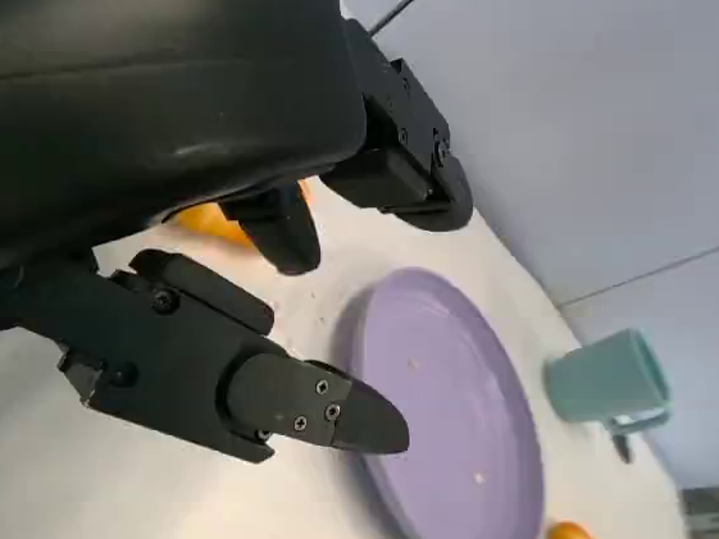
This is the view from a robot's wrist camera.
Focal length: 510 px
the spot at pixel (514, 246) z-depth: 60 centimeters.
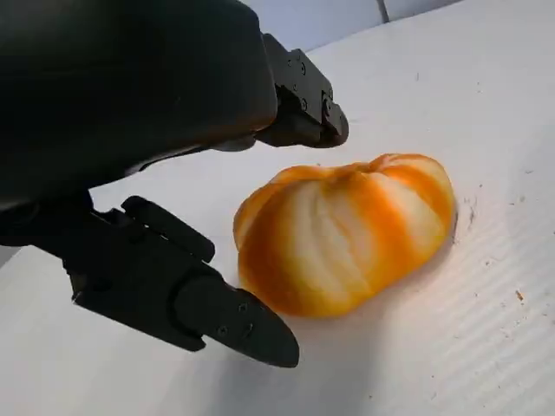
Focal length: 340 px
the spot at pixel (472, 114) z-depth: 20 centimeters.
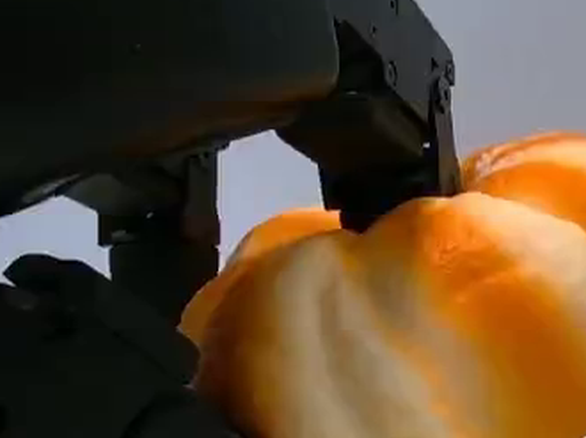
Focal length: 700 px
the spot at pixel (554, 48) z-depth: 38 centimeters.
